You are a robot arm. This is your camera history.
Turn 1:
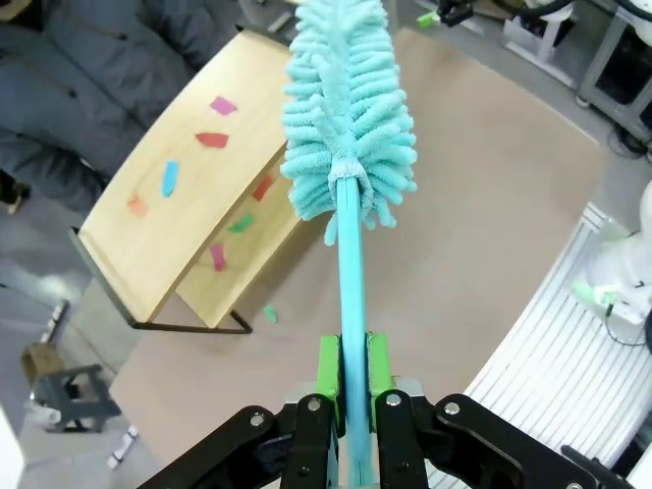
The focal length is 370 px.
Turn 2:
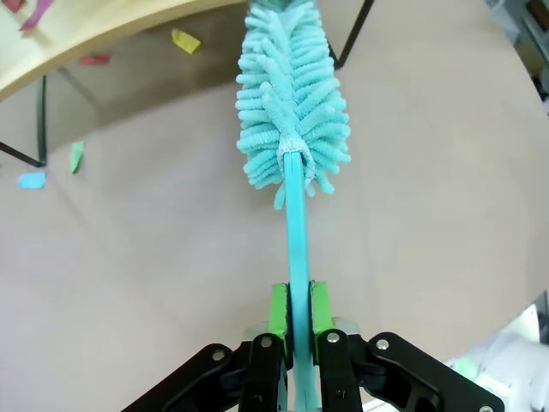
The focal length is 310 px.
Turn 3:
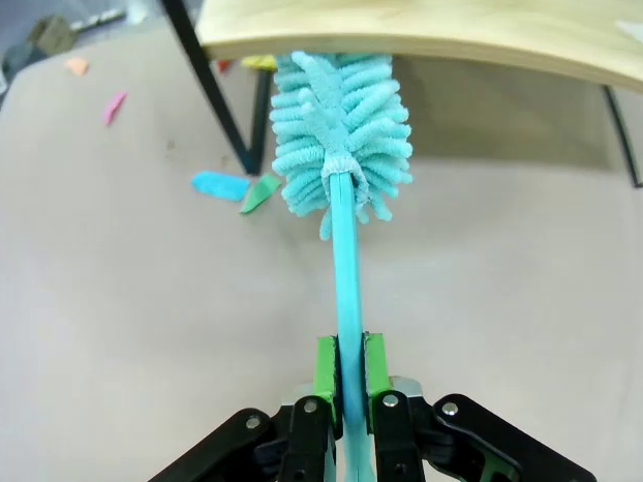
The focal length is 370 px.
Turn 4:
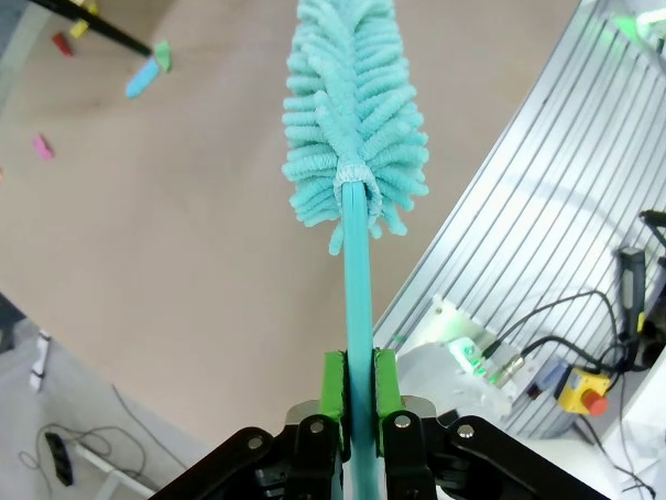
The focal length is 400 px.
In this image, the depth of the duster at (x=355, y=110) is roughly 0.159 m.
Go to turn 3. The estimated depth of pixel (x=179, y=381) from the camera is 0.277 m.
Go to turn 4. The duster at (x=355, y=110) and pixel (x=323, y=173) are 0.030 m apart.
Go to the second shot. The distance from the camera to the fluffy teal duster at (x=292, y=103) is 0.162 m.
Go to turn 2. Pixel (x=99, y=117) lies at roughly 0.332 m from the camera.
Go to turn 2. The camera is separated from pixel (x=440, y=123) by 0.369 m.
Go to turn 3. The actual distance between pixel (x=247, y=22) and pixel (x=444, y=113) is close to 0.225 m.
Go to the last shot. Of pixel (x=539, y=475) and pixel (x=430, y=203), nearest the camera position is pixel (x=539, y=475).
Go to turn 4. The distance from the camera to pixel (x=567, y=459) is 0.565 m.
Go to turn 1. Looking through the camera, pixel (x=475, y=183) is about 0.703 m away.
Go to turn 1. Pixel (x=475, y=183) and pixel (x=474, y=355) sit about 0.336 m from each other.
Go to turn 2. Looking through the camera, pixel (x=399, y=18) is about 0.391 m away.
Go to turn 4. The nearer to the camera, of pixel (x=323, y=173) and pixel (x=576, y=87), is pixel (x=323, y=173).
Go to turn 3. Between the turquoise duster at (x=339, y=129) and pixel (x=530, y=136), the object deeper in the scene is pixel (x=530, y=136).
